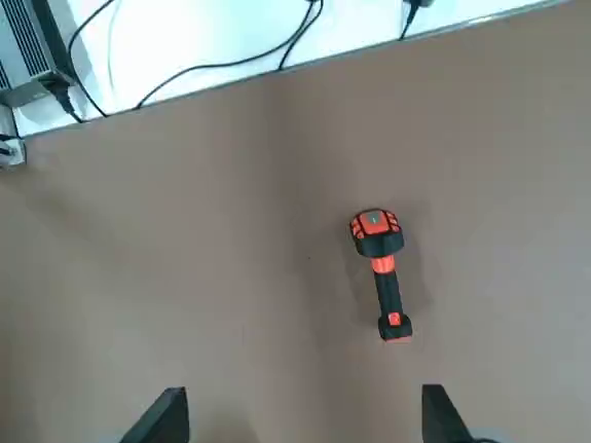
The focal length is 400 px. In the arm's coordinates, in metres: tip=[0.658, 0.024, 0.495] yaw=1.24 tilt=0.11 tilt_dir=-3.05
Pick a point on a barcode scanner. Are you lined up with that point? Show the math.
Barcode scanner: at (390, 289)
Where the gripper would land: (340, 279)
Error right in the image ≈ 0.073 m
Error up in the image ≈ -0.009 m
Image right, in the arm's axes = (cos(yaw), sin(yaw)) = (cos(1.24), sin(1.24)) = (0.325, 0.946)
Image up, in the arm's axes = (-sin(yaw), cos(yaw)) = (-0.946, 0.325)
Move = error right × image right + error up × image up = 0.073 × (0.325, 0.946) + (-0.009) × (-0.946, 0.325) = (0.032, 0.066) m
New position = tip + move = (0.658, 0.024) + (0.032, 0.066) = (0.690, 0.090) m
Distance to move = √(0.032² + 0.066²) = 0.073 m
Lined up (within 0.02 m)? 0.073 ≥ 0.02, so no
